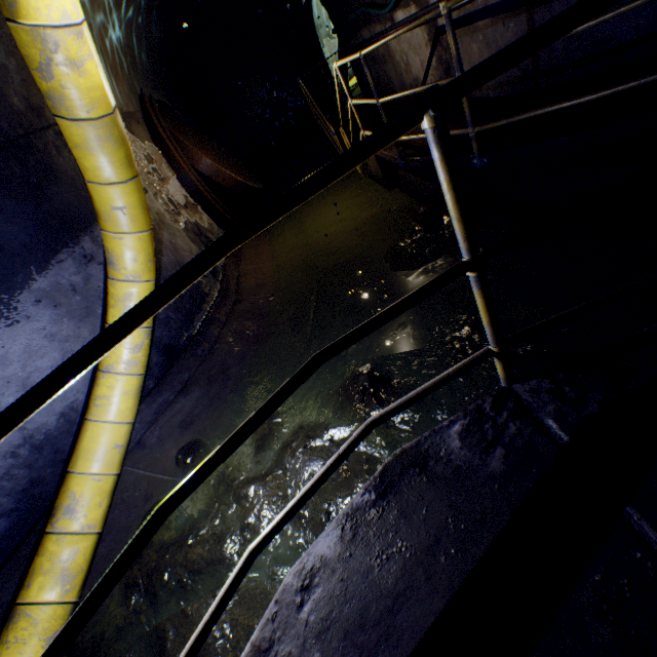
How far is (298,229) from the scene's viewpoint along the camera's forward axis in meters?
7.06

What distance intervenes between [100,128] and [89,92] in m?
0.22

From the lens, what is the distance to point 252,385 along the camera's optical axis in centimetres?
392

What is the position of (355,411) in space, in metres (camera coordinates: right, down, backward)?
(0.24, 0.71, -2.84)

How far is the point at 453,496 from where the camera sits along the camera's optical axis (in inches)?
51.9

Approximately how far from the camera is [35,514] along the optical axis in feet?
10.3

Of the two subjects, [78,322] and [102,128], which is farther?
[78,322]

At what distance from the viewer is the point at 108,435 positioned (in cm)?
309

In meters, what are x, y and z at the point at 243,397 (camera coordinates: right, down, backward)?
(-0.99, 0.81, -3.83)

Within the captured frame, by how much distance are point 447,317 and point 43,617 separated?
4170 millimetres

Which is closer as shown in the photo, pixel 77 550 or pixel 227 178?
pixel 77 550

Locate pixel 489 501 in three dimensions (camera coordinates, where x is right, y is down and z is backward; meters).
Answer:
(0.61, 0.66, -1.25)

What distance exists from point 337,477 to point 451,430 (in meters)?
1.20

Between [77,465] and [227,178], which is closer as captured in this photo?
[77,465]

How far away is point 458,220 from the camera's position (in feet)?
3.30

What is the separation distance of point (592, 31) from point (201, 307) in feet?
17.1

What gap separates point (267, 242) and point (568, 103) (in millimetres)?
5524

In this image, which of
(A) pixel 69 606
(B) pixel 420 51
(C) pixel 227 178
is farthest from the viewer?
(C) pixel 227 178

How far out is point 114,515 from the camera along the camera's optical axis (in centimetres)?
327

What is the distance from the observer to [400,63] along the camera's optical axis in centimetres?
606

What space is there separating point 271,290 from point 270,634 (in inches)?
176

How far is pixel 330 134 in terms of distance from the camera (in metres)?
8.35

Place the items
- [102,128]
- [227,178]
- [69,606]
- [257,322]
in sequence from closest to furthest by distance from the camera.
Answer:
[102,128] → [69,606] → [257,322] → [227,178]
